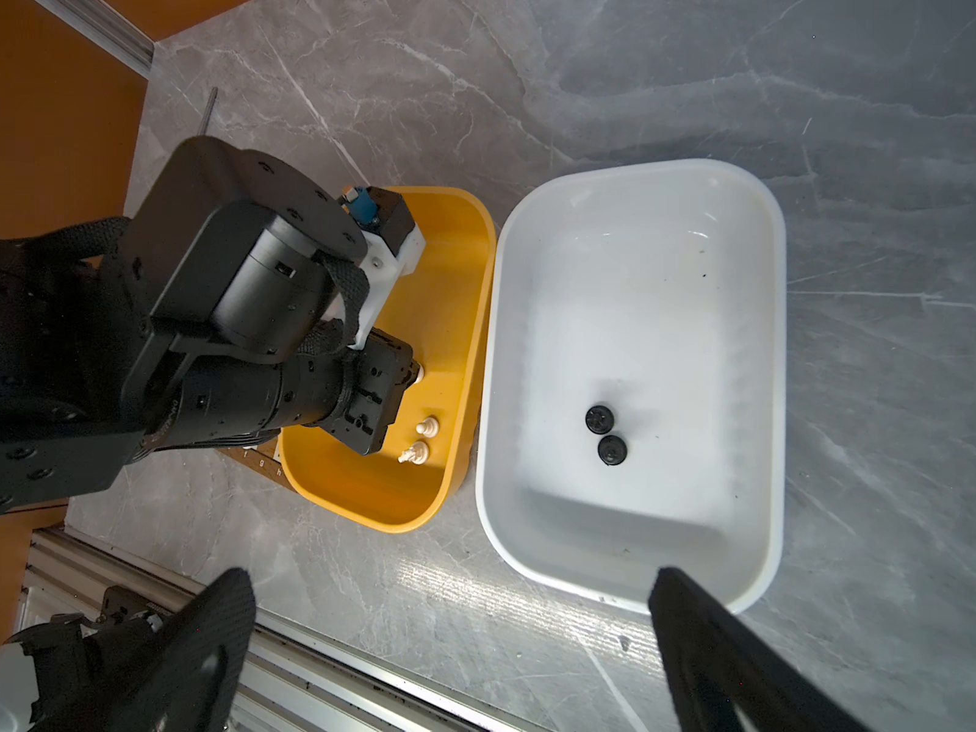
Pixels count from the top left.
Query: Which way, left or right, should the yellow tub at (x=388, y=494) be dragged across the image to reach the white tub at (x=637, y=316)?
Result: Right
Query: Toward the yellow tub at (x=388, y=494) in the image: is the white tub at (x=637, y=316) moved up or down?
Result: Down
